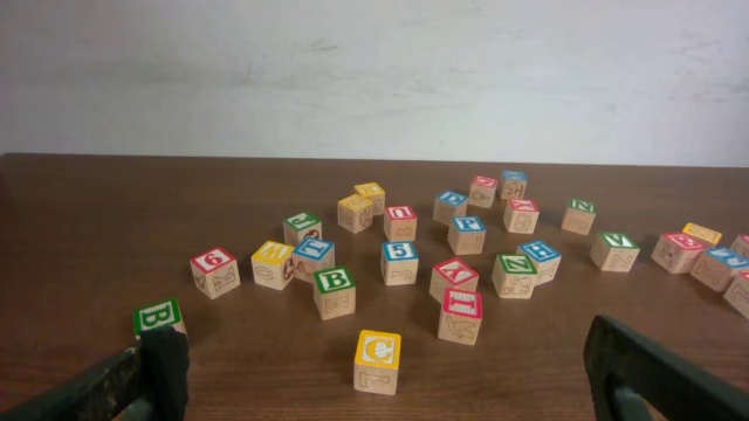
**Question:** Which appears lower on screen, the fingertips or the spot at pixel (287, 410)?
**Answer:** In the image, the spot at pixel (287, 410) appears lower than the fingertips.

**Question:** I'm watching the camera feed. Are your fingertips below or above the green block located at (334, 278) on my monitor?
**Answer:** In the camera image, the fingertips are below the green block located at (334, 278).

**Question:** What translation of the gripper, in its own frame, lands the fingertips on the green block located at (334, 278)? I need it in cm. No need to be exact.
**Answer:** Move 3cm to the left, 12cm down and 20cm forward.

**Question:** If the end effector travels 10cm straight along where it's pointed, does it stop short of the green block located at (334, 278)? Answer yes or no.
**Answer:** yes

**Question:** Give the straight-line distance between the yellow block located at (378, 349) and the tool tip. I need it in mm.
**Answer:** 180mm from the fingertips.

